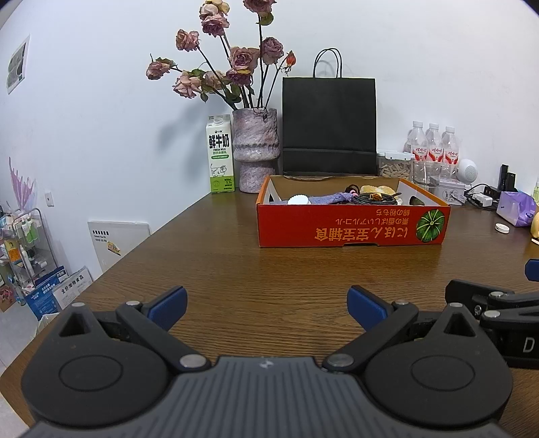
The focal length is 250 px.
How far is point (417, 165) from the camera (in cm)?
61.6
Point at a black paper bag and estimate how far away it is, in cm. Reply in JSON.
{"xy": [328, 114], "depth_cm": 61.6}
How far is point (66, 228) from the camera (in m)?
1.143
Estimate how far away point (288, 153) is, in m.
0.671
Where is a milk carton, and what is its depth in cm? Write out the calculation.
Position in the image: (218, 128)
Opposite edges: (208, 154), (232, 152)
Apparent span = sqrt((232 - 208)**2 + (154 - 152)**2) = 24 px
Physical span ~ 7.3 cm
Distance from the camera = focal length * physical span / apparent span = 250 * 7.3 / 24 = 76.0 cm
